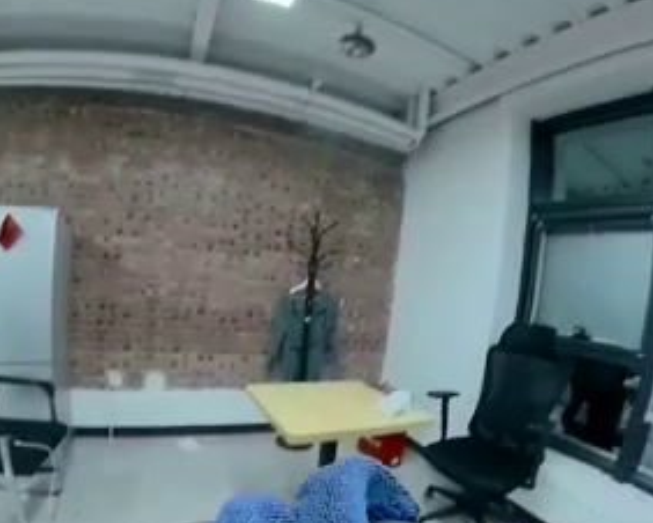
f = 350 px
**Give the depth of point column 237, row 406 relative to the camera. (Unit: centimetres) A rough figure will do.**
263 cm

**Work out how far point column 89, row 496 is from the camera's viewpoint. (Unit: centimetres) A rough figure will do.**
142 cm

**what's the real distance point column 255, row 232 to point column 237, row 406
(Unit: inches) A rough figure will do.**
56 in

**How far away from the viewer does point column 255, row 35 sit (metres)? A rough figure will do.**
2.40 m

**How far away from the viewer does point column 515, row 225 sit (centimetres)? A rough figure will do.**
236 cm

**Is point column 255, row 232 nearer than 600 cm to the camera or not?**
yep

